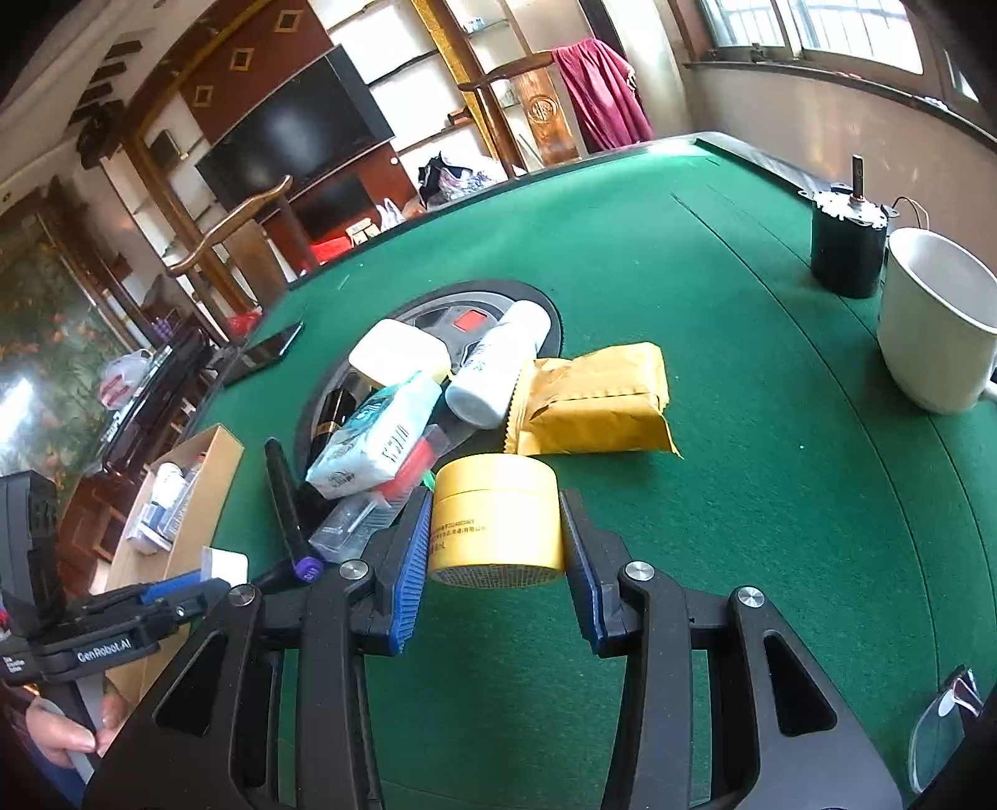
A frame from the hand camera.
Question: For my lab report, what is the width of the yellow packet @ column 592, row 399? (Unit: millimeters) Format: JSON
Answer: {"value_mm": 47}

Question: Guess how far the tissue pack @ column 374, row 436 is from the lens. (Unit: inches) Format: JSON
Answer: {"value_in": 6.5}

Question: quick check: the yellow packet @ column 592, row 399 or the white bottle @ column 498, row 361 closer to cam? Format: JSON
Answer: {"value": "yellow packet"}

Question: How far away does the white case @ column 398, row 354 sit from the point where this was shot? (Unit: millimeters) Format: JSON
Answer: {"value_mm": 235}

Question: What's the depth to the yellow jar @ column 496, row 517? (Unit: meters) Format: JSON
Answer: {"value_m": 0.096}

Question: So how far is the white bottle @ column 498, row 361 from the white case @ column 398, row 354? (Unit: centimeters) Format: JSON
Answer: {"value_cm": 7.3}

